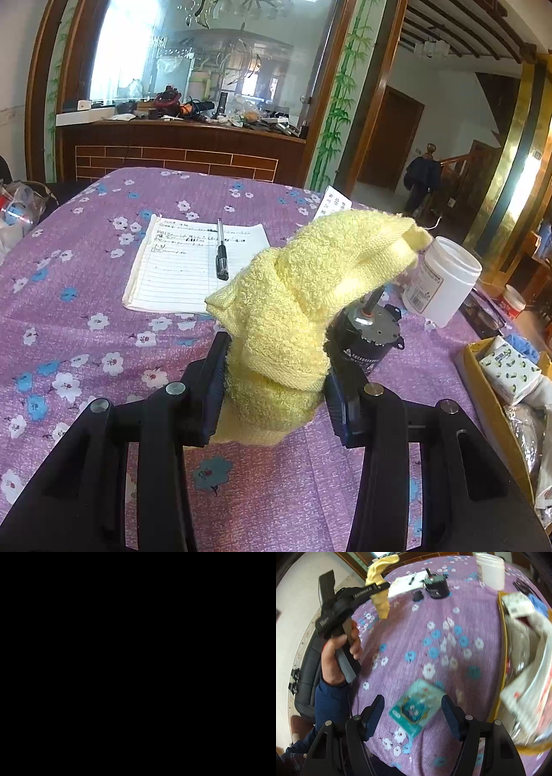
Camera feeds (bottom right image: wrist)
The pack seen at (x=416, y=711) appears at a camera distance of 15.9 centimetres.
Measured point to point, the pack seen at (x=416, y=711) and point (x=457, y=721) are 9.6 centimetres apart.
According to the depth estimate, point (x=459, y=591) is 20.4 centimetres from the camera.
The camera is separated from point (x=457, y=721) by 7.2 centimetres.
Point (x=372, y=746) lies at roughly 16.8 centimetres from the camera.
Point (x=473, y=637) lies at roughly 16.0 centimetres from the camera.
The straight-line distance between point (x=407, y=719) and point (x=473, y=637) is 17.9 centimetres.
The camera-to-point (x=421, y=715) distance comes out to 15.3 centimetres.
